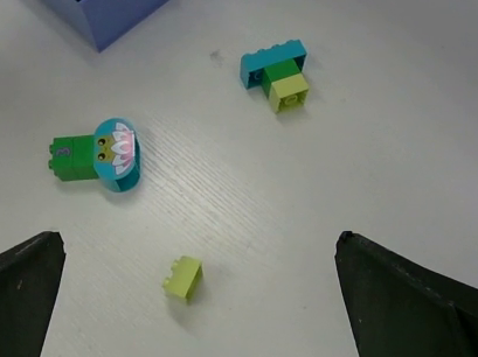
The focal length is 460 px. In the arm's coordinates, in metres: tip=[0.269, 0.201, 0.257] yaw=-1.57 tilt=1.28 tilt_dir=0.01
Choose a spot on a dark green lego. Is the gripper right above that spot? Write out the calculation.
Dark green lego: pixel (73, 153)
Where the gripper would land: (209, 328)
Error right in the picture ≈ -0.123 m
Error up in the picture ≈ 0.149 m
Picture right, in the arm's axes = (cos(yaw), sin(yaw)) = (cos(-1.57), sin(-1.57)) = (0.001, -1.000)
Picture up, in the arm's axes = (-sin(yaw), cos(yaw)) = (1.000, 0.001)
Move = error right × picture right + error up × picture up = -0.123 × (0.001, -1.000) + 0.149 × (1.000, 0.001) = (0.149, 0.123) m
New position = tip + move = (0.269, 0.201) + (0.149, 0.123) = (0.418, 0.324) m
Length of the move = √(0.149² + 0.123²) = 0.193 m
Lined up (within 0.02 m)? 0.193 ≥ 0.02, so no
